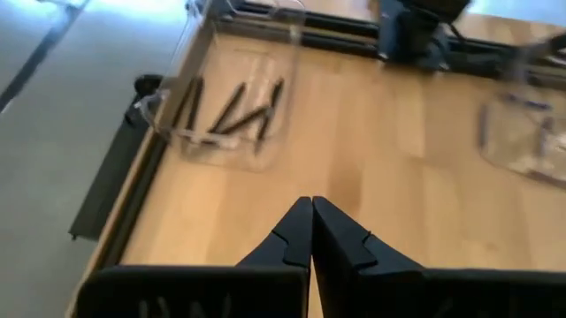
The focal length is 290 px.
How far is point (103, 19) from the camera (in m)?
1.835
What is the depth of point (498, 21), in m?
0.582
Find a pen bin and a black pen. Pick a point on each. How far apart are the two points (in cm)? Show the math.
Pen bin: at (250, 60), depth ≈ 51.4 cm
Black pen: at (239, 92), depth ≈ 47.7 cm
Offset in the image plane ≈ 6.8 cm
Depth offset = 51.4 - 47.7 = 3.7 cm
Total distance = √(offset in the image plane² + depth offset²) = √(6.8² + 3.7²) = 7.7 cm
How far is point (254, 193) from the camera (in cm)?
40.3
